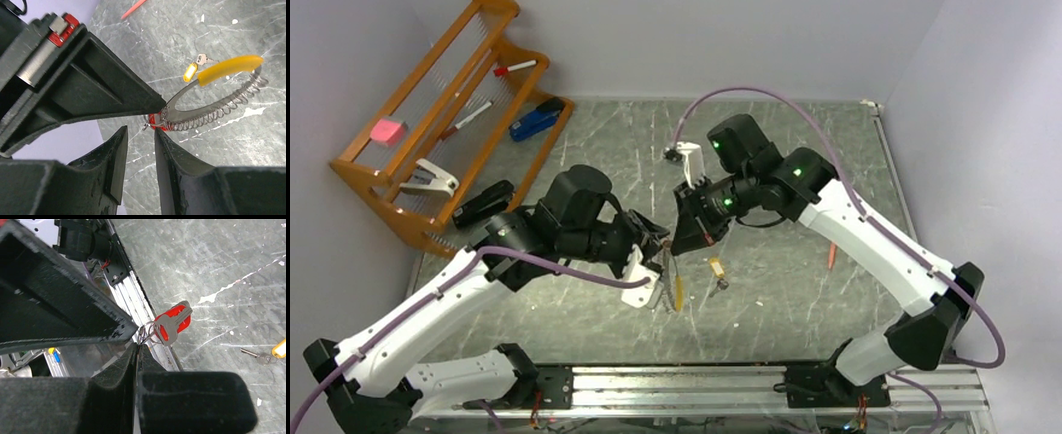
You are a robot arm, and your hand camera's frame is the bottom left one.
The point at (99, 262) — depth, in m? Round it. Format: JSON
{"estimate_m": 0.50}

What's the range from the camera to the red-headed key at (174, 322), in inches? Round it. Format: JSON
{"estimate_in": 6}

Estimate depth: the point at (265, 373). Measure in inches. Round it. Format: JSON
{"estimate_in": 13}

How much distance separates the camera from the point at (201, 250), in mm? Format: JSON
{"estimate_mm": 354}

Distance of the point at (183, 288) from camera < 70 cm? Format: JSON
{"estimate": true}

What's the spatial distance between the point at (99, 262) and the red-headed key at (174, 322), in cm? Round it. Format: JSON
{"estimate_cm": 42}

